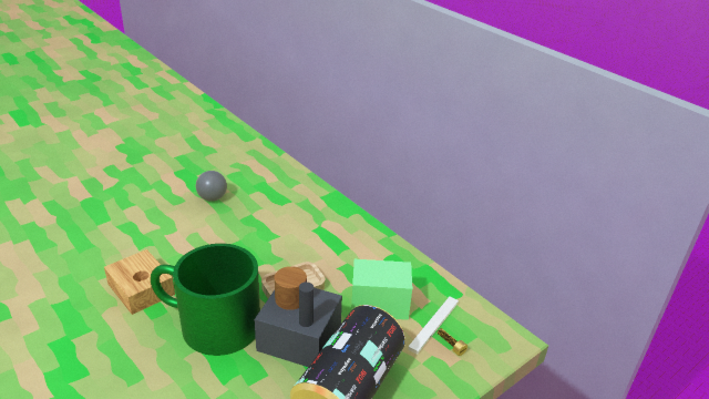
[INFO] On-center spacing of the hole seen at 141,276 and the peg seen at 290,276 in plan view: 0.180 meters
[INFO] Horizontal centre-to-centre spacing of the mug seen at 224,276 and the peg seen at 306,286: 0.101 meters
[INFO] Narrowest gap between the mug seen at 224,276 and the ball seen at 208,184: 0.184 meters
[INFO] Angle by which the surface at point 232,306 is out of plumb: 0 deg
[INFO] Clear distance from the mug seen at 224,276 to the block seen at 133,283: 0.014 meters
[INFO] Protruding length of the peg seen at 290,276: 0.031 meters
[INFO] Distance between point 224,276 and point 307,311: 0.130 meters
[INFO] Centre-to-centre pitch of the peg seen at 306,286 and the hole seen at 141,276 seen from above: 0.209 meters
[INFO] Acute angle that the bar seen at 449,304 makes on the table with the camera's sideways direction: 56 deg
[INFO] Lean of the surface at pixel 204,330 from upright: 0 deg
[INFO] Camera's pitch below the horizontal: 35 deg
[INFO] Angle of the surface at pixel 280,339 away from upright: 0 deg
